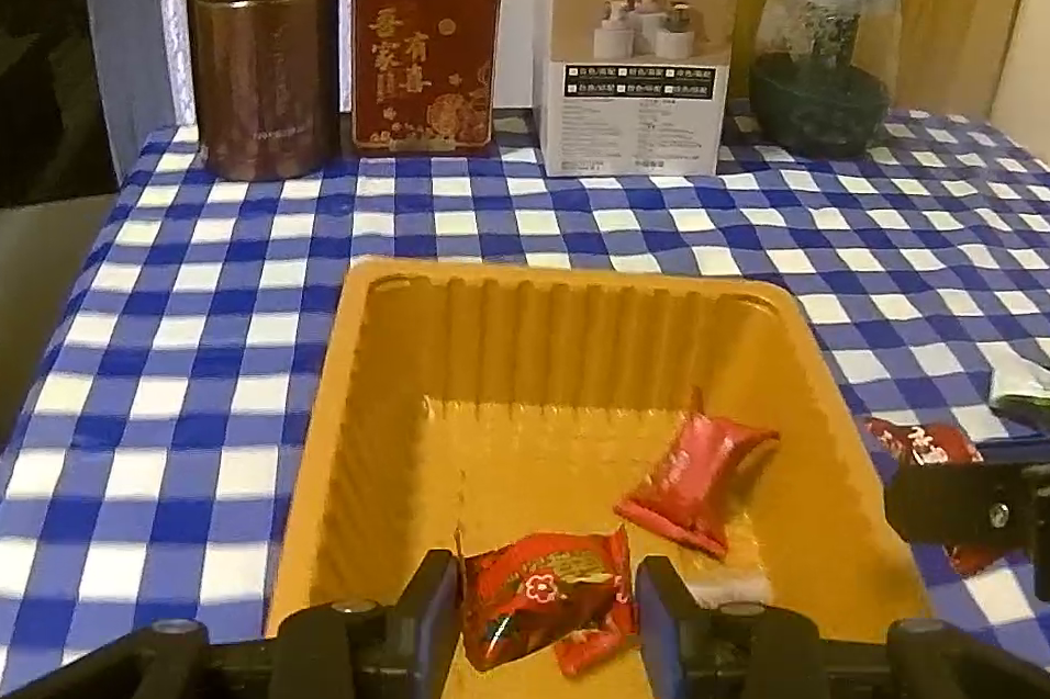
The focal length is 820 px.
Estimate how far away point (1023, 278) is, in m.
0.54
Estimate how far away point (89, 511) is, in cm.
32.4
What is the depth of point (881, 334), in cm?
47.5
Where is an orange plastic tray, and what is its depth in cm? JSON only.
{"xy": [574, 327], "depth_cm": 39.1}
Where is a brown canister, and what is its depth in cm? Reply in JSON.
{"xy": [261, 42], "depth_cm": 51.2}
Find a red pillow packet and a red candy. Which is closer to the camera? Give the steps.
Red pillow packet: at (695, 475), depth ~ 34.1 cm
Red candy: at (547, 585), depth ~ 15.0 cm
Comparison: 15.0 < 34.1
Closer to the camera: red candy
